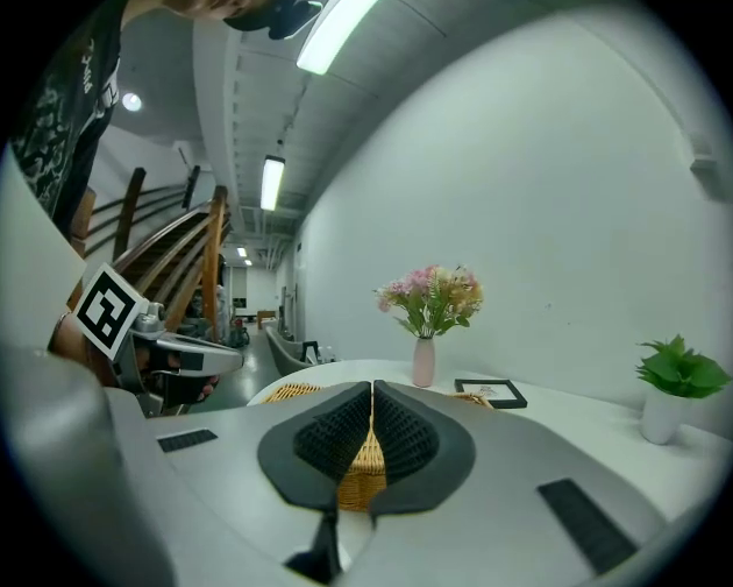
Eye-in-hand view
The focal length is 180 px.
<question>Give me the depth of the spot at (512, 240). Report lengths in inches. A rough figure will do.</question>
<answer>approximately 16 in</answer>
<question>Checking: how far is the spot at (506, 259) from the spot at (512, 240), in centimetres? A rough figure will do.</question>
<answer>approximately 6 cm</answer>
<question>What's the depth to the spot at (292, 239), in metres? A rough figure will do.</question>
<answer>approximately 4.01 m</answer>
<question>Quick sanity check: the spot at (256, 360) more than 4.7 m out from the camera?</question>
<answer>no</answer>
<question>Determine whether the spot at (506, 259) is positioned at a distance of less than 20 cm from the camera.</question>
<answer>no</answer>
